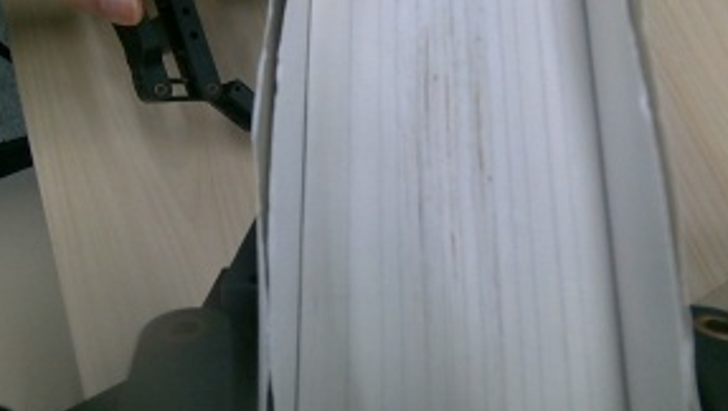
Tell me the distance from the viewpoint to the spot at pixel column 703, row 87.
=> 28.5 cm.
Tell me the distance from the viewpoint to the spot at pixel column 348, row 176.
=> 7.1 cm.
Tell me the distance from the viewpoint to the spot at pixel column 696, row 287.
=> 25.8 cm.
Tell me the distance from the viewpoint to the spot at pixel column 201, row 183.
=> 27.8 cm.
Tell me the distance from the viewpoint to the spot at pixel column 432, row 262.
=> 6.9 cm.
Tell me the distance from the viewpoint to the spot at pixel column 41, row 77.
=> 29.5 cm.
